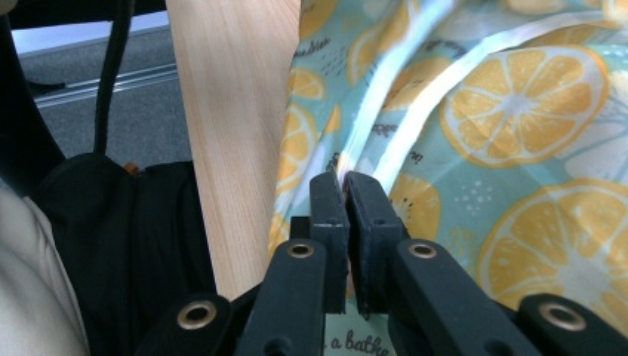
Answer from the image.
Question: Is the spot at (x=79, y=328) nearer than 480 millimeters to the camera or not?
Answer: yes

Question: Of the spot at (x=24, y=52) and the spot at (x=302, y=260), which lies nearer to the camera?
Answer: Of the two, the spot at (x=24, y=52) and the spot at (x=302, y=260), the one nearest the camera is the spot at (x=302, y=260).

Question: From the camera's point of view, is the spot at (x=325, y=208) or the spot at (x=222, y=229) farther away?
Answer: Checking the spot at (x=222, y=229) against the spot at (x=325, y=208), the farther from the camera turns out to be the spot at (x=222, y=229).

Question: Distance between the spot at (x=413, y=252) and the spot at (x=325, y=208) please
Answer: The 3D distance between the spot at (x=413, y=252) and the spot at (x=325, y=208) comes to 26 millimeters.

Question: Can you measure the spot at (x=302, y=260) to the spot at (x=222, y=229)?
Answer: A string stretched from the spot at (x=302, y=260) to the spot at (x=222, y=229) would measure 128 millimeters.

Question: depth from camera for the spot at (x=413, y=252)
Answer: The z-distance from the camera to the spot at (x=413, y=252) is 69 millimeters.

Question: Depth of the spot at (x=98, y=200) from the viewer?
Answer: The picture puts the spot at (x=98, y=200) at a depth of 248 millimeters.

